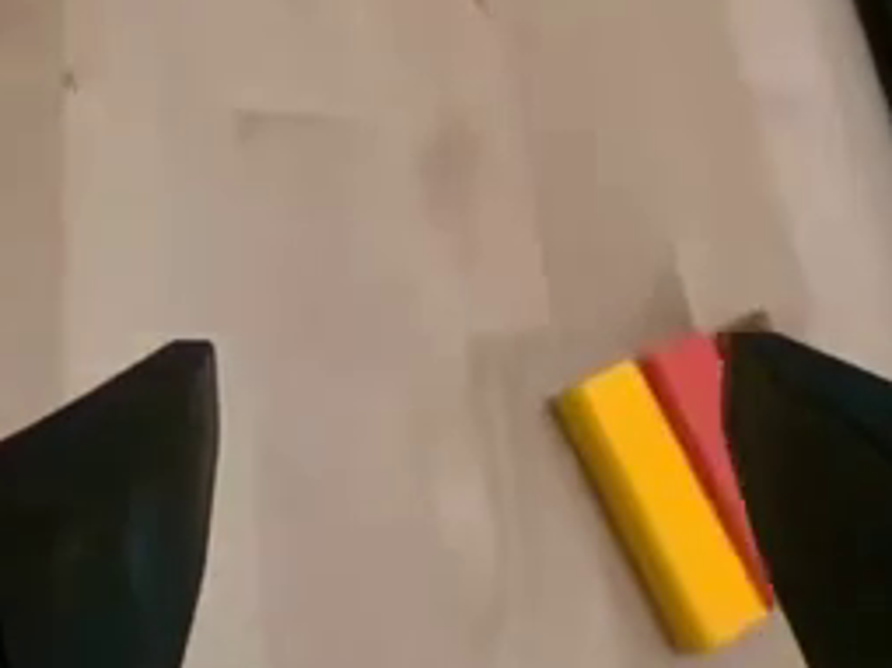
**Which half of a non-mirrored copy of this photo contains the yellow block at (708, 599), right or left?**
Right

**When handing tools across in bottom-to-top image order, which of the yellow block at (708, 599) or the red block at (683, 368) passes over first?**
The yellow block

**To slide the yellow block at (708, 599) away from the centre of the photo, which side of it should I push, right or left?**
Left

